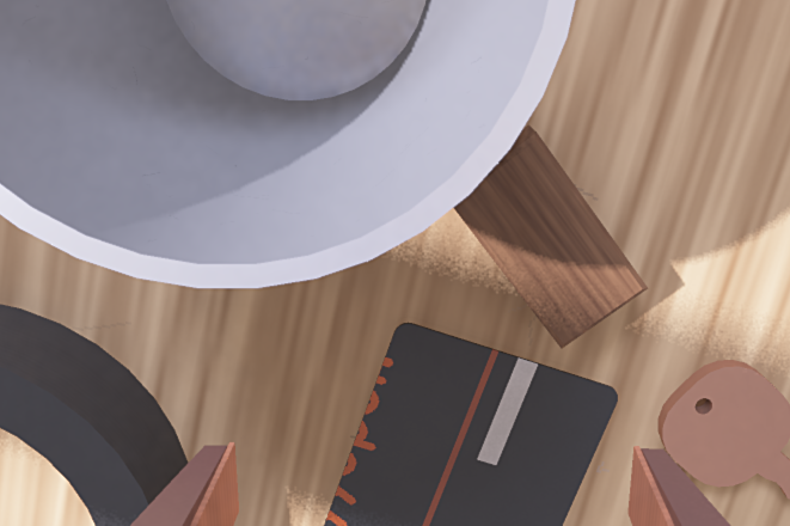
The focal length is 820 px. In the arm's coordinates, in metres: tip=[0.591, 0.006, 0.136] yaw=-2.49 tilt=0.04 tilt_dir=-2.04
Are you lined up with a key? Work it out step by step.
Key: pixel (739, 435)
Going straight down, the gripper lands at: (427, 353)
Error right in the image ≈ 0.072 m
Error up in the image ≈ -0.020 m
Image right, in the arm's axes = (cos(yaw), sin(yaw)) = (cos(-2.49), sin(-2.49)) = (-0.795, -0.606)
Image up, in the arm's axes = (-sin(yaw), cos(yaw)) = (0.606, -0.795)
Move = error right * image right + error up * image up = 0.072 * (-0.795, -0.606) + (-0.020) * (0.606, -0.795) = (-0.069, -0.028) m
New position = tip + move = (0.591, 0.006) + (-0.069, -0.028) = (0.522, -0.022) m
Distance to move = sqrt((-0.069)^2 + (-0.028)^2) = 0.074 m
Lined up (within 0.02 m)? 0.074 >= 0.02, so no
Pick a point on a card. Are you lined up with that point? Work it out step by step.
Card: pixel (469, 438)
Going straight down, the gripper lands at: (427, 353)
Error right in the image ≈ 0.010 m
Error up in the image ≈ -0.021 m
Image right, in the arm's axes = (cos(yaw), sin(yaw)) = (cos(-2.49), sin(-2.49)) = (-0.795, -0.606)
Image up, in the arm's axes = (-sin(yaw), cos(yaw)) = (0.606, -0.795)
Move = error right * image right + error up * image up = 0.010 * (-0.795, -0.606) + (-0.021) * (0.606, -0.795) = (-0.021, 0.011) m
New position = tip + move = (0.591, 0.006) + (-0.021, 0.011) = (0.570, 0.017) m
Distance to move = sqrt((-0.021)^2 + 0.011^2) = 0.024 m
Lined up (within 0.02 m)? 0.024 >= 0.02, so no
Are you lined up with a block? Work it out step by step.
Block: pixel (549, 240)
Going straight down, the gripper lands at: (427, 353)
Error right in the image ≈ 0.024 m
Error up in the image ≈ 0.030 m
Image right, in the arm's axes = (cos(yaw), sin(yaw)) = (cos(-2.49), sin(-2.49)) = (-0.795, -0.606)
Image up, in the arm's axes = (-sin(yaw), cos(yaw)) = (0.606, -0.795)
Move = error right * image right + error up * image up = 0.024 * (-0.795, -0.606) + 0.030 * (0.606, -0.795) = (-0.001, -0.038) m
New position = tip + move = (0.591, 0.006) + (-0.001, -0.038) = (0.590, -0.032) m
Distance to move = sqrt((-0.001)^2 + (-0.038)^2) = 0.038 m
Lined up (within 0.02 m)? 0.038 >= 0.02, so no
